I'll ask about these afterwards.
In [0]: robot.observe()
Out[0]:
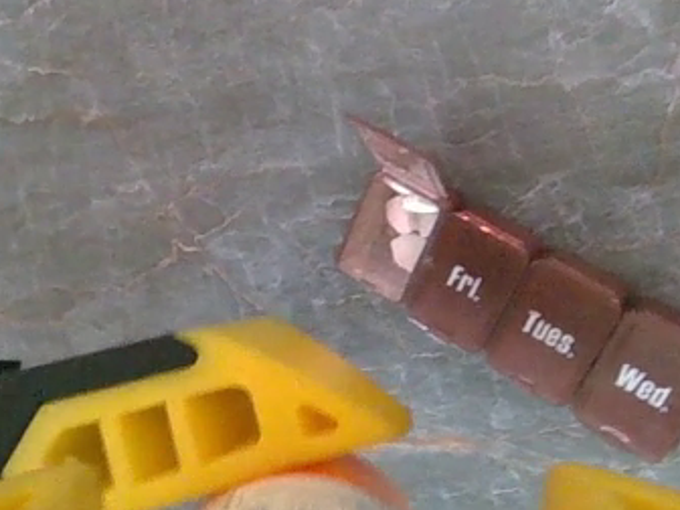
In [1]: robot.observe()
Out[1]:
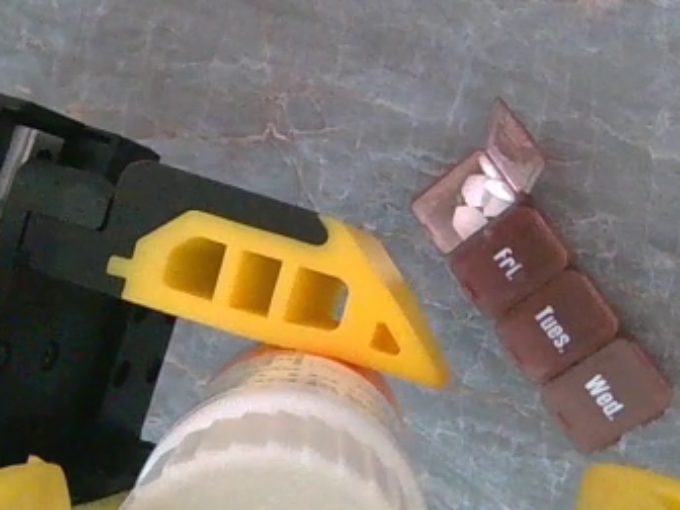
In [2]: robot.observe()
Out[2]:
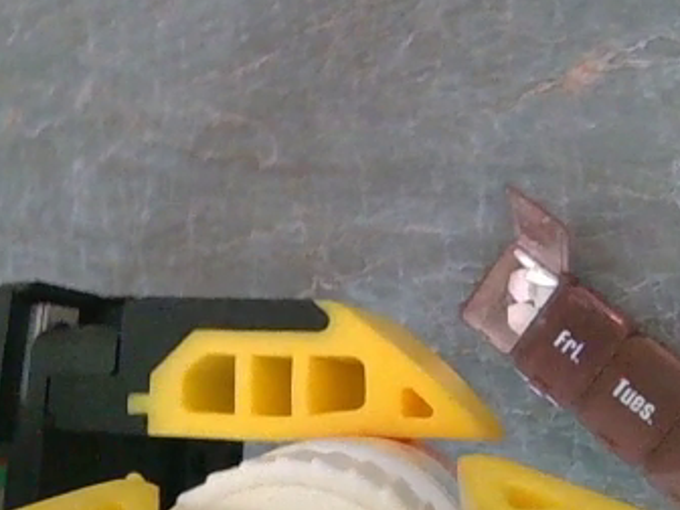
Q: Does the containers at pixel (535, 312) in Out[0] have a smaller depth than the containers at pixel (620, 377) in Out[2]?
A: Yes.
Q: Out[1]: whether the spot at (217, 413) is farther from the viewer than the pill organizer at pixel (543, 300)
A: No.
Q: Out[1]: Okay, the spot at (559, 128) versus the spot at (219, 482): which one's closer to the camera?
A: The spot at (219, 482).
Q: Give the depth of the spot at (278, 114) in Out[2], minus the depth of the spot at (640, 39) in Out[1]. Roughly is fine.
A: 11 cm.
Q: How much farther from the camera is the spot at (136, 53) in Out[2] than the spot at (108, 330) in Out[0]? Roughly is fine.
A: 10 cm.
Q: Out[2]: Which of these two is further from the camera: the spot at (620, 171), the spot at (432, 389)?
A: The spot at (620, 171).
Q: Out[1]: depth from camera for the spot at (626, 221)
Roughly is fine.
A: Approx. 29 cm.
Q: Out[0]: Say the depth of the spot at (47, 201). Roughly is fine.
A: Approx. 35 cm.
